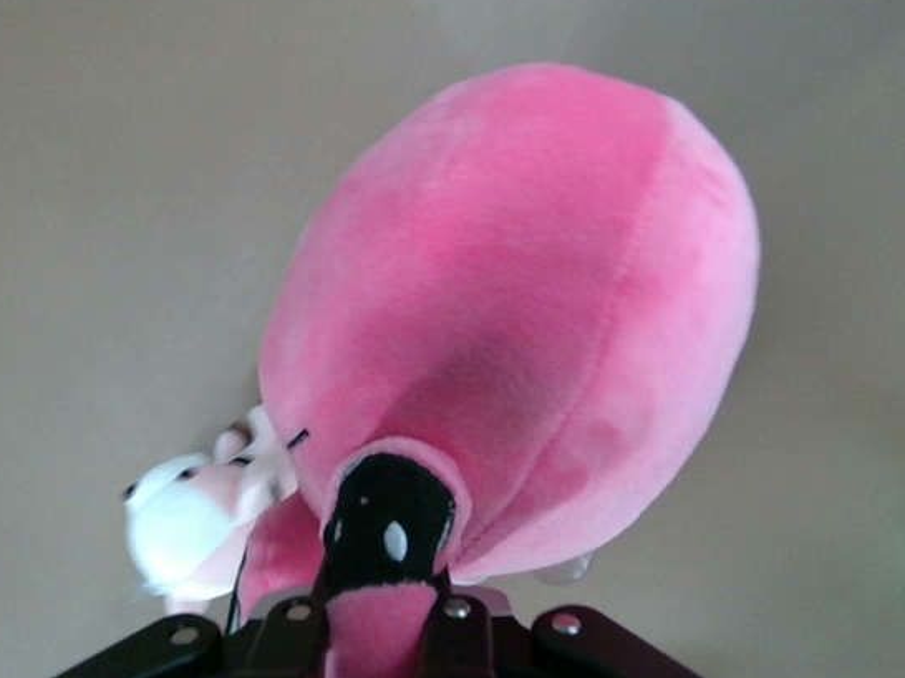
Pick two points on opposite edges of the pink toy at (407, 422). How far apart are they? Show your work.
Actual size ~ 17.7 cm
Opposite edges: (240, 578), (712, 138)
Apparent size = sqrt((712 - 240)**2 + (578 - 138)**2) = 645 px
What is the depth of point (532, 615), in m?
0.66
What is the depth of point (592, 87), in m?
0.19
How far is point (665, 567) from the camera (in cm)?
62.1
